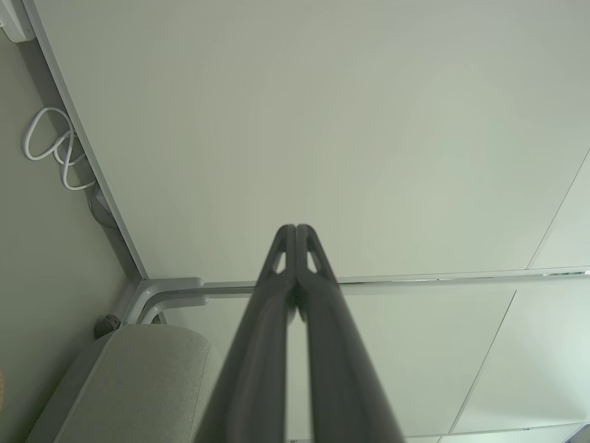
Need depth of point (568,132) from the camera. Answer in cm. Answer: 64.2 cm.
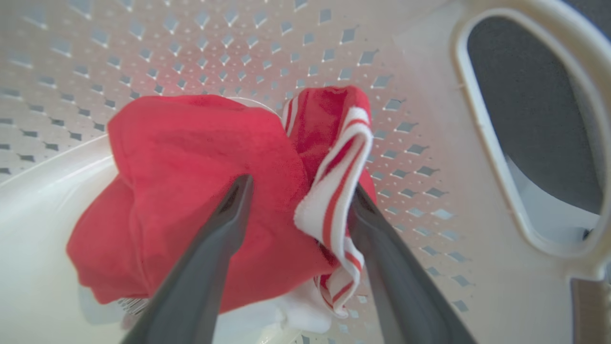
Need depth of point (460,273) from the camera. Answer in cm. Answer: 12.0 cm.
